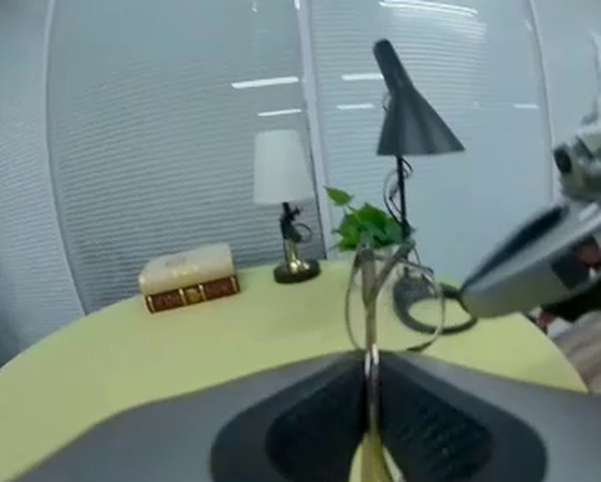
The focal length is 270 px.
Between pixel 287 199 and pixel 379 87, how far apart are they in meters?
0.596

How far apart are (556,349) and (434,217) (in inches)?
30.48

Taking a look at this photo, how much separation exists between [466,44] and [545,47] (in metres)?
0.513

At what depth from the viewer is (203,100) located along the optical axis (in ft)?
2.954

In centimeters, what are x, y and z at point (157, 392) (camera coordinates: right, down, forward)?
(-21.0, 21.6, 36.3)

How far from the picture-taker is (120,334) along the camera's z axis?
0.542m

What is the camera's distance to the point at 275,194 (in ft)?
2.161

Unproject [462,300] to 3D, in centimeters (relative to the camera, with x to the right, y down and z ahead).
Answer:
(10.0, 4.0, 15.0)

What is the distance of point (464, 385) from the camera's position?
0.202 feet

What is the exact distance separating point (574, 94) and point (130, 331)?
1.993 meters

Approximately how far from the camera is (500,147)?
2.958ft

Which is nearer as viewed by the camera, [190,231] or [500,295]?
[500,295]

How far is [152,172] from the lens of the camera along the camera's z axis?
37.76 inches

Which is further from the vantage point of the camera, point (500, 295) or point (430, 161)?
point (430, 161)

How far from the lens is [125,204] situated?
988mm

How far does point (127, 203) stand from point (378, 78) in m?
1.046

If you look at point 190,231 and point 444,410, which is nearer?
point 444,410

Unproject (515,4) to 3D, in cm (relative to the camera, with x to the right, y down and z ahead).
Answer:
(95.2, -111.9, 73.8)

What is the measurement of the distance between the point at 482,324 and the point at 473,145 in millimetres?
849

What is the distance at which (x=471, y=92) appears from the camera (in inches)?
33.70

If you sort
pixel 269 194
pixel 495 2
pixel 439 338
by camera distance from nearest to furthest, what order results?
1. pixel 439 338
2. pixel 269 194
3. pixel 495 2

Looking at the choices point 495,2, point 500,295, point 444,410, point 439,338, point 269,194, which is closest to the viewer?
point 444,410

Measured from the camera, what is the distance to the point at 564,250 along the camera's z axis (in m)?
0.099
